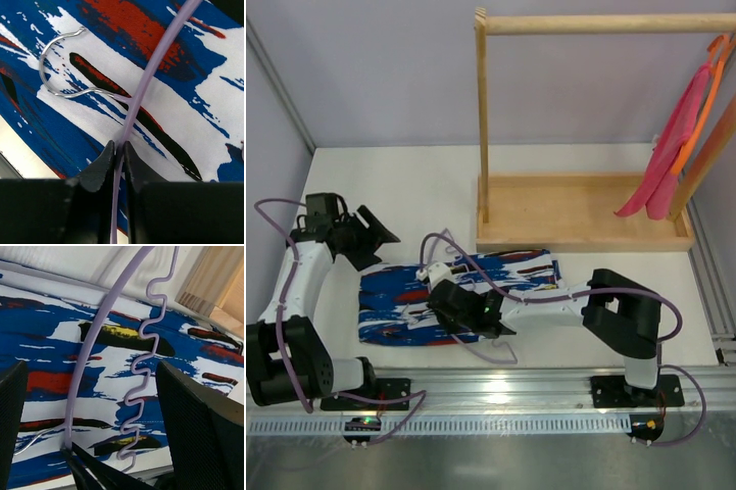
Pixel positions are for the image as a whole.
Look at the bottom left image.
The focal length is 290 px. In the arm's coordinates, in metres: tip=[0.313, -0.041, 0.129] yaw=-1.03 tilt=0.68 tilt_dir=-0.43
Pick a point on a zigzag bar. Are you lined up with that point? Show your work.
Zigzag bar: pixel (146, 371)
Spot straight below the gripper: (23, 304)
Gap right in the picture ≈ 0.144 m
Gap up in the picture ≈ -0.127 m
Picture right, in the arm's axes = (cos(yaw), sin(yaw)) = (cos(-1.03), sin(-1.03)) = (0.515, -0.857)
Picture up, in the arm's axes = (-sin(yaw), cos(yaw)) = (0.857, 0.515)
Move = gap right · picture right + gap up · picture up = 0.144 · (0.515, -0.857) + (-0.127) · (0.857, 0.515) = (-0.035, -0.189) m
Goal = tip + move = (0.313, -0.041) + (-0.035, -0.189) = (0.278, -0.230) m
Length of the move = √((-0.035)² + (-0.189)²) = 0.192 m
Lined up (within 0.02 m)? 0.192 ≥ 0.02, so no
